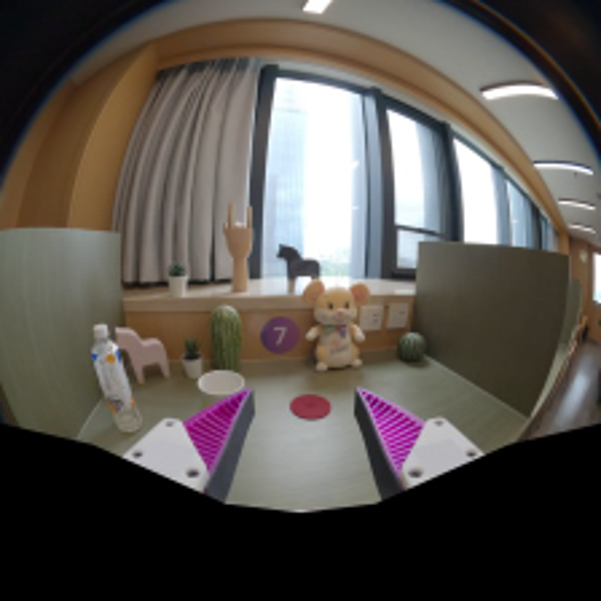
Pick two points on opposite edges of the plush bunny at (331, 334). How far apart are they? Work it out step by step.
Real size ≈ 22.7 cm
Edge pixels: (327, 367), (337, 287)
Size in pixels = sqrt((337 - 327)^2 + (367 - 287)^2) = 81 px
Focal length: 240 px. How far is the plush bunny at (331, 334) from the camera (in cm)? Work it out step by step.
Distance = focal length * real size / size in pixels = 240 * 22.7 / 81 = 67.3 cm
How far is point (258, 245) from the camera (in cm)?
113.4
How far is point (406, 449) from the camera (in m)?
0.073
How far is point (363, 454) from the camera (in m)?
0.334
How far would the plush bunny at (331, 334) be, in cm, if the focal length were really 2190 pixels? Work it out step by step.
Distance = focal length * real size / size in pixels = 2190 * 22.7 / 81 = 613.7 cm
